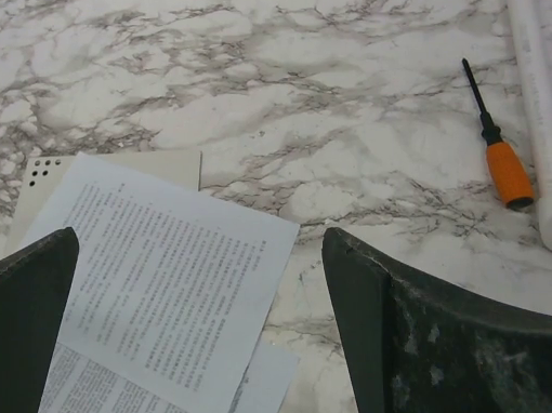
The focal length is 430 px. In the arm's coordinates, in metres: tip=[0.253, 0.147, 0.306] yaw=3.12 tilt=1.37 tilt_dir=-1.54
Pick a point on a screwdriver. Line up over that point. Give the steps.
Screwdriver: pixel (509, 175)
Spot straight below the gripper: (289, 345)
Offset right in the picture: about 0.220 m
Offset up in the picture: about 0.137 m
Picture right, in the arm's axes = (cos(yaw), sin(yaw)) = (cos(3.12), sin(3.12)) = (-1.000, 0.022)
Picture up, in the arm's axes = (-sin(yaw), cos(yaw)) = (-0.022, -1.000)
Move = offset right * picture right + offset up * picture up = 0.220 * (-1.000, 0.022) + 0.137 * (-0.022, -1.000) = (-0.223, -0.132) m
Target = tip + move = (0.253, 0.147) + (-0.223, -0.132) = (0.030, 0.015) m
Length of the move = sqrt((-0.223)^2 + (-0.132)^2) = 0.259 m
Lined up before the move (within 0.02 m)? 0.259 >= 0.02, so no
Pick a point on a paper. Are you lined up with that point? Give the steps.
Paper: pixel (180, 269)
Spot straight below the gripper: (289, 345)
Offset right in the picture: about -0.109 m
Offset up in the picture: about 0.081 m
Picture right, in the arm's axes = (cos(yaw), sin(yaw)) = (cos(3.12), sin(3.12)) = (-1.000, 0.022)
Picture up, in the arm's axes = (-sin(yaw), cos(yaw)) = (-0.022, -1.000)
Move = offset right * picture right + offset up * picture up = -0.109 * (-1.000, 0.022) + 0.081 * (-0.022, -1.000) = (0.107, -0.083) m
Target = tip + move = (0.253, 0.147) + (0.107, -0.083) = (0.360, 0.064) m
Length of the move = sqrt(0.107^2 + (-0.083)^2) = 0.135 m
Lined up (within 0.02 m)? 0.135 >= 0.02, so no
